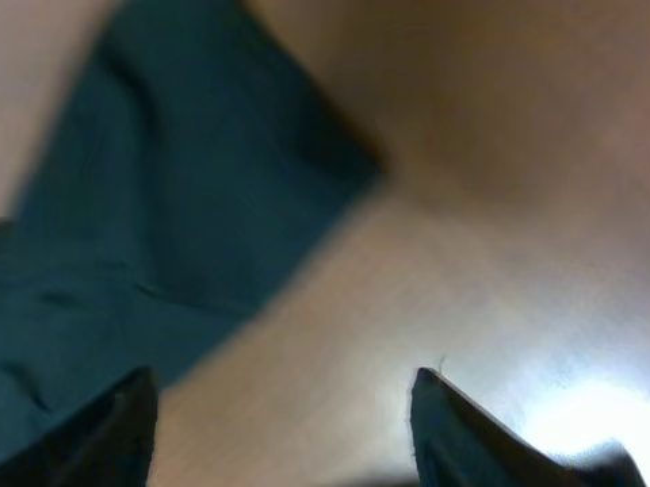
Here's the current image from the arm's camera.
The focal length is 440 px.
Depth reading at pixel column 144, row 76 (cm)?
18.2
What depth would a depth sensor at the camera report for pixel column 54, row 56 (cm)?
19.8
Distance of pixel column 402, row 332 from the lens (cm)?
16.4
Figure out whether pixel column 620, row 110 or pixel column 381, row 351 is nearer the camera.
pixel column 620, row 110
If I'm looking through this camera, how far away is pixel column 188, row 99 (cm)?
17.6
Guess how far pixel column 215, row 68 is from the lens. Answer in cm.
17.0
